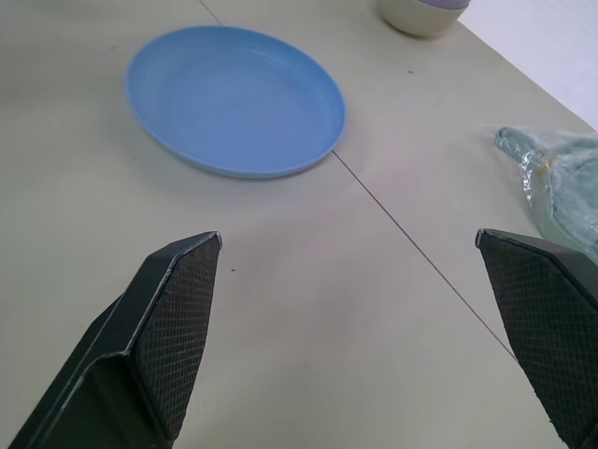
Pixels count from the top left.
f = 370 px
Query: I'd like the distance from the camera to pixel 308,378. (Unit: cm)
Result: 22.8 cm
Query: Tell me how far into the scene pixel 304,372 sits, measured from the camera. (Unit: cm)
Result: 22.9 cm
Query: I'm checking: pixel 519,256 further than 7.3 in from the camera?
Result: No
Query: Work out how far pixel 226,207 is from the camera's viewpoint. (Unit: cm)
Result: 29.0 cm
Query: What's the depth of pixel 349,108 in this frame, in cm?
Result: 42.6 cm
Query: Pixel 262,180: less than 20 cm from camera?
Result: No
